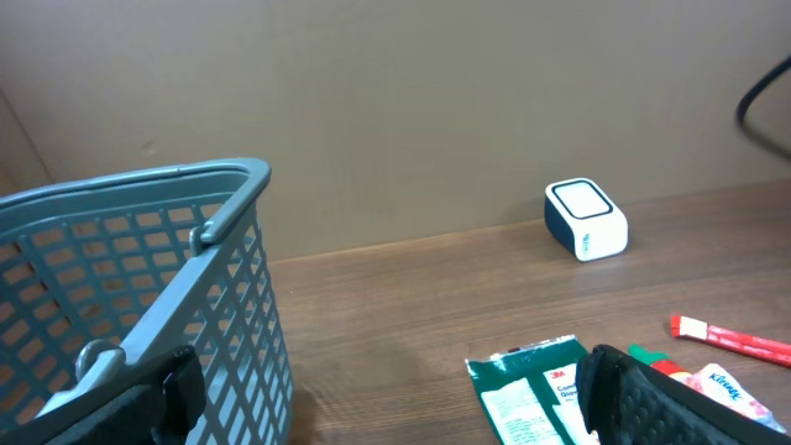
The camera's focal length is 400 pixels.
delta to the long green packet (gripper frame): 5.4 in to the right; 10.6 in down; 9.4 in forward
